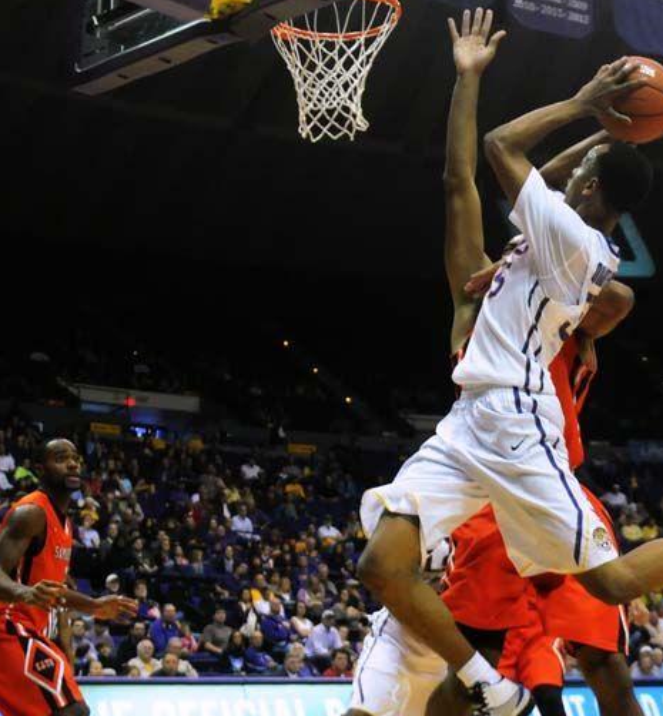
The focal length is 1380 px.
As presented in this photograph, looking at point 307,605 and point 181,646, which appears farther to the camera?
point 307,605

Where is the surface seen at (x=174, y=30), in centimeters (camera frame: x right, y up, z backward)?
(-79, 166, -701)

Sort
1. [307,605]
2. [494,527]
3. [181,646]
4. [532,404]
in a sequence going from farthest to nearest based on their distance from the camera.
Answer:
[307,605]
[181,646]
[494,527]
[532,404]

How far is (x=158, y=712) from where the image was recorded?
1077 cm

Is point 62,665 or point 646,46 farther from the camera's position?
point 646,46

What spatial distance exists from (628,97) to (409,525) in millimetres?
1548

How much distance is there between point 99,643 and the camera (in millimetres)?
13199

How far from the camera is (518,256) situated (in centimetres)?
436

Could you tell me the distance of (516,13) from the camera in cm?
1628

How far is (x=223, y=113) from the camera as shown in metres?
20.6

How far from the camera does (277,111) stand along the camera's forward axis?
823 inches

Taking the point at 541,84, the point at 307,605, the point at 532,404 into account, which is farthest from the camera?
the point at 541,84

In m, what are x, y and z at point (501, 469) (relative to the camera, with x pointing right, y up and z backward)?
(0.50, -0.33, -4.06)

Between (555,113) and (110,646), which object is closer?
(555,113)

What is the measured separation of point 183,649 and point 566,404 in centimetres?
910

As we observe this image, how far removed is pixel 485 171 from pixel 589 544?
1806 centimetres

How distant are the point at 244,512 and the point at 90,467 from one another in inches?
86.6

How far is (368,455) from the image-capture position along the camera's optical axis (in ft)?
80.6

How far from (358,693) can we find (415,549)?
2.75 m

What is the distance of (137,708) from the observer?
35.0 ft

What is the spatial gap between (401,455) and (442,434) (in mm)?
20490

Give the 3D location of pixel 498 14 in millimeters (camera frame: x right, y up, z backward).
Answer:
(2270, 4667, -18669)

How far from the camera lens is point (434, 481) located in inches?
165
